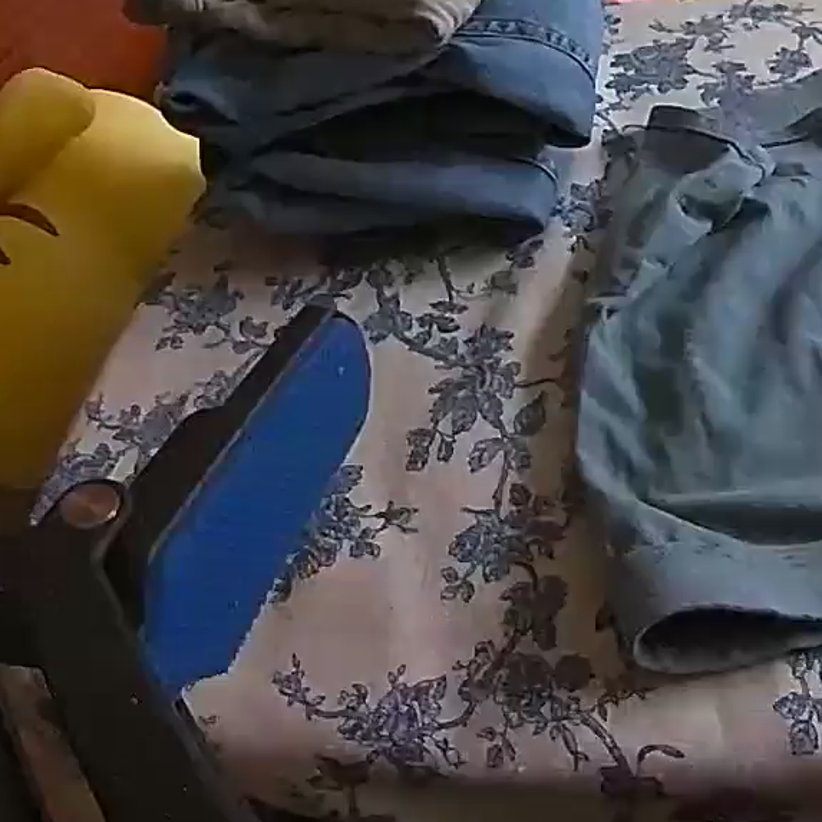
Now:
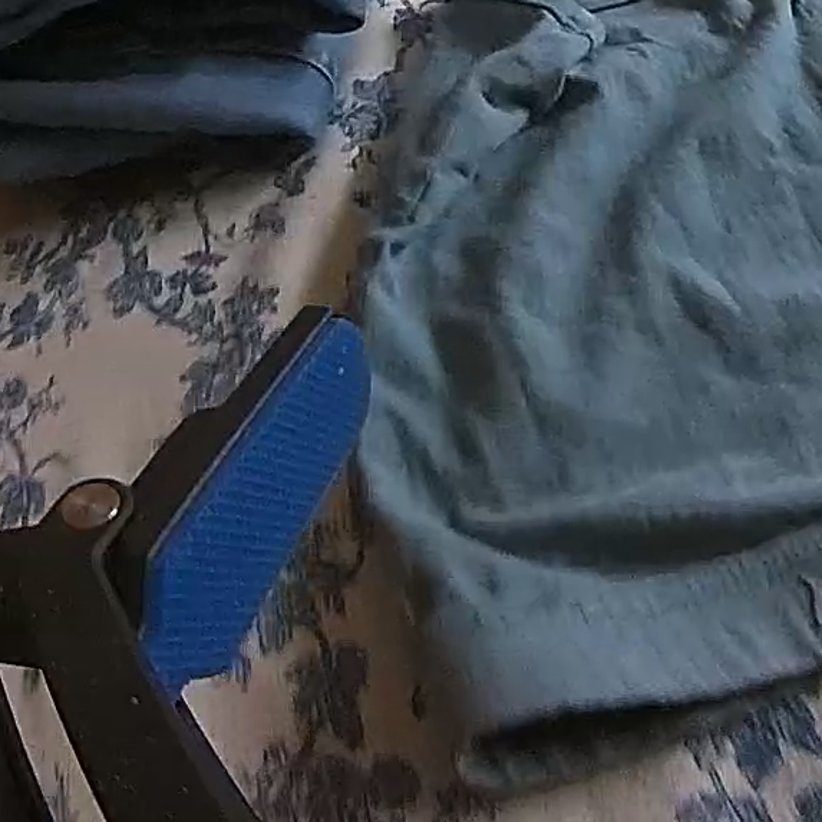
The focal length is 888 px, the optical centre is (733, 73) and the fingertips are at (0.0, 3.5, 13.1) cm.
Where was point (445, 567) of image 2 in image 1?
[640, 523]
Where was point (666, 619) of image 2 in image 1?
[788, 572]
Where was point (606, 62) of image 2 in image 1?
[774, 189]
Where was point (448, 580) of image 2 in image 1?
[642, 531]
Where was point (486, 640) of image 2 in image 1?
[665, 569]
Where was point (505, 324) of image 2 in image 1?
[691, 373]
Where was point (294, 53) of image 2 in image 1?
[530, 159]
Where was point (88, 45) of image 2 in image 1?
[361, 133]
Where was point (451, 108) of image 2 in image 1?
[654, 215]
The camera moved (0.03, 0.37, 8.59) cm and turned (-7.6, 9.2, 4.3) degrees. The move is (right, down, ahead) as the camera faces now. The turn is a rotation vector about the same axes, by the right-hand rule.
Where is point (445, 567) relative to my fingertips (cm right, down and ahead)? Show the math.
Same point in image 1: (640, 523)
Lens distortion: too large to triangulate
Depth ≈ 14.0 cm
Right of the camera ≈ -5.4 cm
Down from the camera ≈ 9.2 cm
Offset = (right, down, depth) − fingertips = (-5.4, 9.2, 14.0) − (0.0, 3.5, 13.1) = (-5.4, 5.7, 0.9) cm
If I closed now, would that point be between the fingertips? no
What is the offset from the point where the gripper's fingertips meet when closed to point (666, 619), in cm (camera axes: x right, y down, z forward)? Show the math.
Same point in image 1: (788, 572)
Lens distortion: large, but it mostly cancels out here
Corrected for the turn = (788, 572) rotated by (7.6, -9.2, -4.3) degrees = (677, 427)
Disparity in y = 427 − 619 = -192 px
Pixels from centre = 427 − 73 = 354 px
Depth = (focal length × move down − pixels from centre × move ahead) ÷ disparity = (888 × 0.37 − 354 × 8.59) ÷ (-192) = (328.56 − 3040.86) ÷ (-192) = -2712.3 ÷ (-192) = 14.1 cm
Right of the camera ≈ -1.2 cm
Down from the camera ≈ 10.1 cm
Offset = (right, down, depth) − fingertips = (-1.2, 10.1, 14.1) − (0.0, 3.5, 13.1) = (-1.2, 6.6, 1.0) cm
If I closed now, would that point be between the fingertips? no
